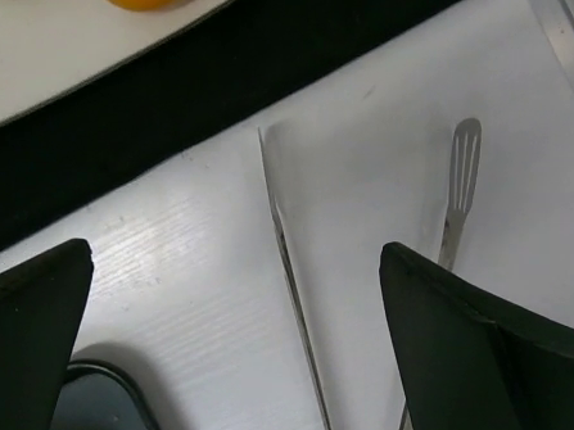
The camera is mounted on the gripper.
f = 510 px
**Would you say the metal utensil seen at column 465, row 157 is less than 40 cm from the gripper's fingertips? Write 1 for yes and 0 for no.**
1

